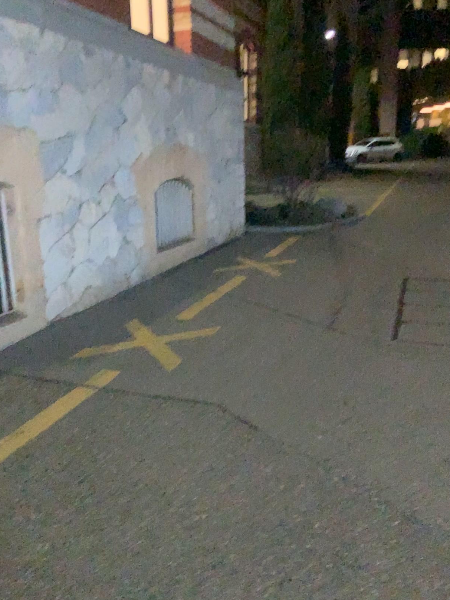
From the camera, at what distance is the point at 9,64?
166 inches

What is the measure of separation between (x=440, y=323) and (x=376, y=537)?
2817mm

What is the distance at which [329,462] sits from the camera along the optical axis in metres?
2.83

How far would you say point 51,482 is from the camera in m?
2.66

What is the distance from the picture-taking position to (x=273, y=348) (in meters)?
4.33

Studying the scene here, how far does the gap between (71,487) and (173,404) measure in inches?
37.9

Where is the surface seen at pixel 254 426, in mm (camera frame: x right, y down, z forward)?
(161, 689, 3194)

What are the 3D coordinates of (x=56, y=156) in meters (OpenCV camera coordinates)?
(-1.37, -1.17, 4.78)

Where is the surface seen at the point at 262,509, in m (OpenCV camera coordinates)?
(0.16, 0.89, 2.47)

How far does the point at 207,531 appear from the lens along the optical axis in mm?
2331

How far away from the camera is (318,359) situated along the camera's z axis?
4129mm

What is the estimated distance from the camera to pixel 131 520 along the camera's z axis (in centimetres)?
239

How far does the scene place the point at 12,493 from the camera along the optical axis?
8.43 ft

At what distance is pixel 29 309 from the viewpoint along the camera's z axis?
4677 mm

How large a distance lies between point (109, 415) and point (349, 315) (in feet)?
8.01

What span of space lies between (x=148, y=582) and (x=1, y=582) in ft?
1.70

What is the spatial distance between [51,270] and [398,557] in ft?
11.9

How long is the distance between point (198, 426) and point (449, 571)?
148cm
